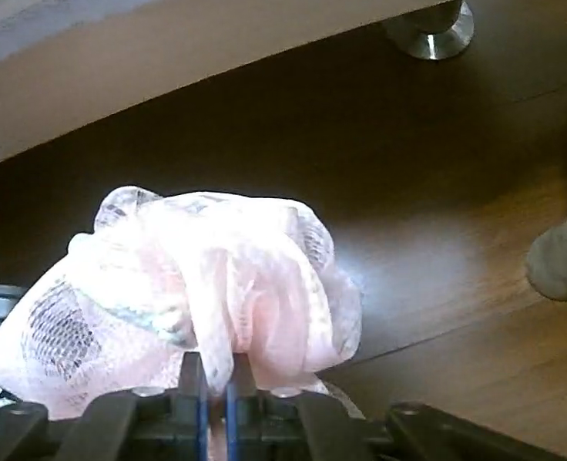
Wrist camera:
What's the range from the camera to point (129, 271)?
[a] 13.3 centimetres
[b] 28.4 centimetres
a
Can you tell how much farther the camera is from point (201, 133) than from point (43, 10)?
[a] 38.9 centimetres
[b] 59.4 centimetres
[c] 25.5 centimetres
c
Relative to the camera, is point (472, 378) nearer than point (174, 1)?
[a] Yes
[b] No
b
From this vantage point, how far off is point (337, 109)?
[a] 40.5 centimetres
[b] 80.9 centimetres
a
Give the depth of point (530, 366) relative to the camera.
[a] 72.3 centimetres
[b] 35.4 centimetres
b
